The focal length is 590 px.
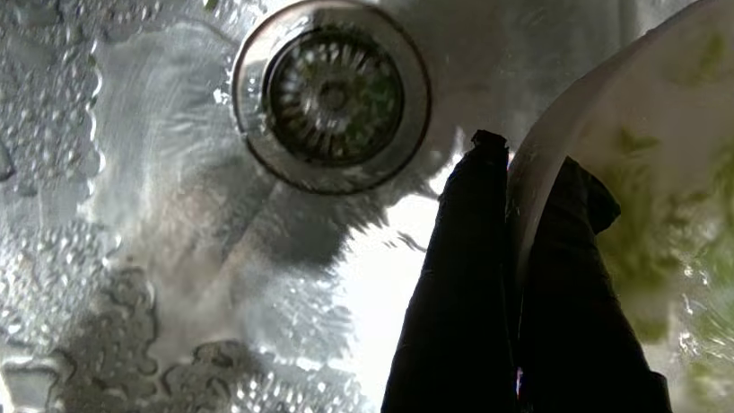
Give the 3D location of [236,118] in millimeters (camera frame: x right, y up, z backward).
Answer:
(-79, 54, -376)

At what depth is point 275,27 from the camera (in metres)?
0.362

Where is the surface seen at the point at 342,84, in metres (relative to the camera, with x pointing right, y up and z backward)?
(-0.014, 0.075, -0.367)

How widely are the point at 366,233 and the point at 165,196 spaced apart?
12.8 cm

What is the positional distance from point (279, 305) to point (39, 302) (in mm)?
151

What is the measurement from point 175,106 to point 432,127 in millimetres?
158

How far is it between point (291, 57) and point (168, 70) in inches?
2.90

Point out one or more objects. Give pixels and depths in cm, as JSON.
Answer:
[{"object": "drain", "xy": [331, 92], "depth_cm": 36.9}]

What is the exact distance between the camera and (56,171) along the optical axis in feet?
1.271

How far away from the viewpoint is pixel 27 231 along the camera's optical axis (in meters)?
0.396

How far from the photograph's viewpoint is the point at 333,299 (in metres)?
0.397

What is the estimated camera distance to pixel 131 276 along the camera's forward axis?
400 mm

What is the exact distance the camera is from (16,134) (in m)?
0.383

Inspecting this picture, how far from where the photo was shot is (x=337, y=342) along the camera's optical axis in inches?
15.85

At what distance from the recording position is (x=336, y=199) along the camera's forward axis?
383mm
